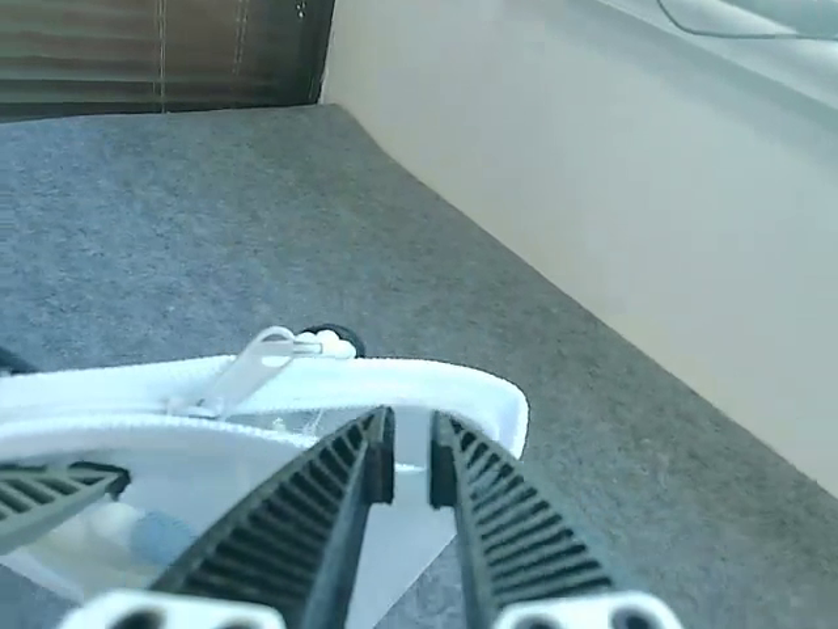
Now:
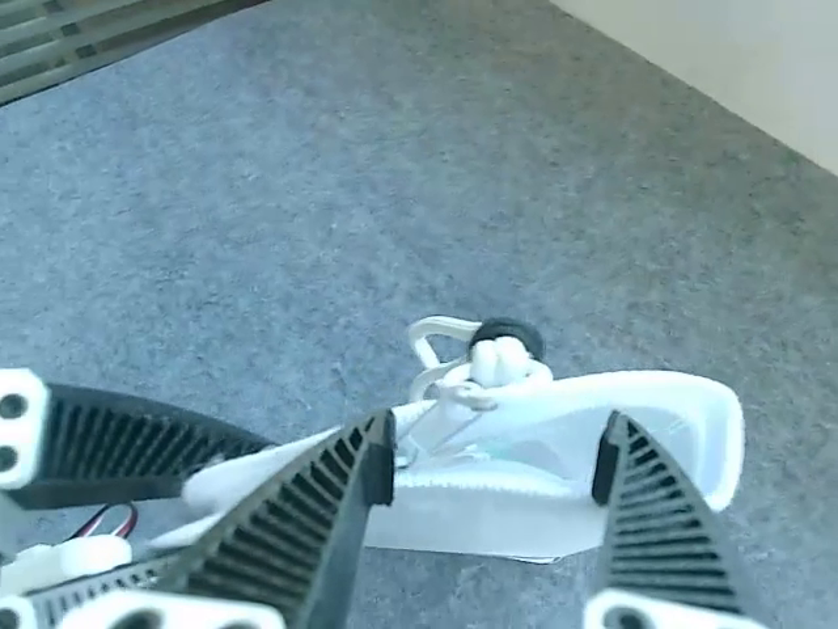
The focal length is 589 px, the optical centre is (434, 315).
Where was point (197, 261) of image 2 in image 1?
[3, 319]
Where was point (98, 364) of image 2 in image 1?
out of view
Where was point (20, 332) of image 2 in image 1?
out of view
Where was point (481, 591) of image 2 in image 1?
out of view
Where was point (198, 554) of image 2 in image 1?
on the gripper
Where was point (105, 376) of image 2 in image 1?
out of view
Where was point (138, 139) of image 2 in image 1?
out of view
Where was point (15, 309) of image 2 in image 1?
out of view
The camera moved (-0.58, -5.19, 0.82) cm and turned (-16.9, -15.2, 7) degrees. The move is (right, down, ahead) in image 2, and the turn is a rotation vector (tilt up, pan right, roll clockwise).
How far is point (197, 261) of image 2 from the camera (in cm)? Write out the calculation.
In image 1: (3, 319)
Lens distortion: small
Without the rotation = (3, 319) rotated by (16.9, 15.2, -7) degrees = (193, 191)
Parallax in y = 191 - 261 = -70 px
Pixels from centre = 191 - 315 = -124 px
Depth = (focal length * move down - pixels from centre * move ahead) / parallax = (589 * (-5.19) - (-124) * 0.82) / (-70) = (-3056.91 - (-101.68)) / (-70) = -2955.23 / (-70) = 42.2 cm
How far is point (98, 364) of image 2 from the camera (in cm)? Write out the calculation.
In image 1: out of view, so can't triangulate
Depth by eye: about 37.4 cm
